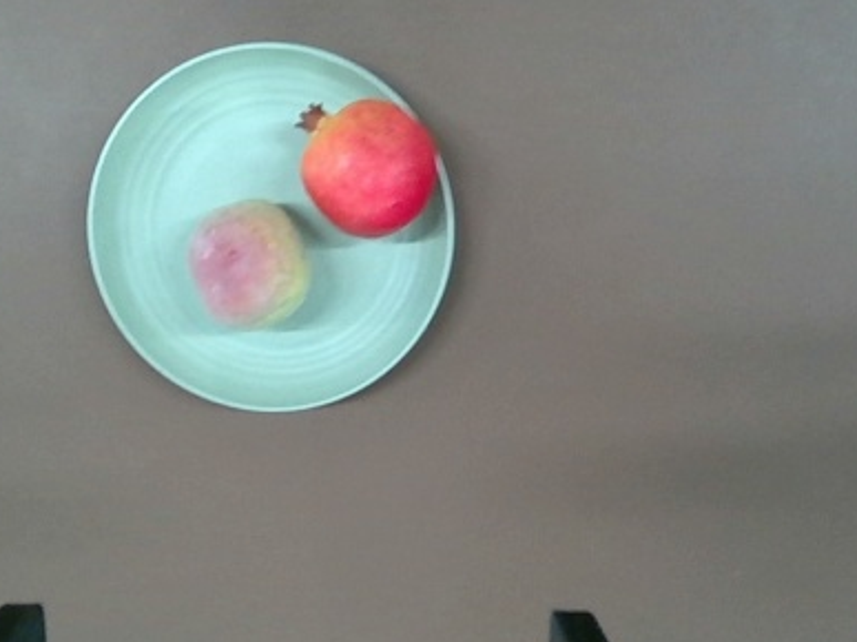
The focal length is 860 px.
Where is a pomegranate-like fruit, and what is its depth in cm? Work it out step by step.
Location: (368, 158)
Edge pixels: (301, 173), (436, 163)
Apparent size = √((436 − 301)² + (173 − 163)²) = 135 px
Actual size ≈ 7.6 cm
Depth = focal length × actual size / apparent size = 860 × 7.6 / 135 = 48.4 cm
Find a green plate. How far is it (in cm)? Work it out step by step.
Location: (211, 138)
Edge pixels: (271, 43), (271, 410)
Apparent size = 410 − 43 = 367 px
Actual size ≈ 23.0 cm
Depth = focal length × actual size / apparent size = 860 × 23.0 / 367 = 53.9 cm
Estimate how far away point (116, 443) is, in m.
0.588
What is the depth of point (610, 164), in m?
0.534
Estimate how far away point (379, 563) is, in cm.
58.8
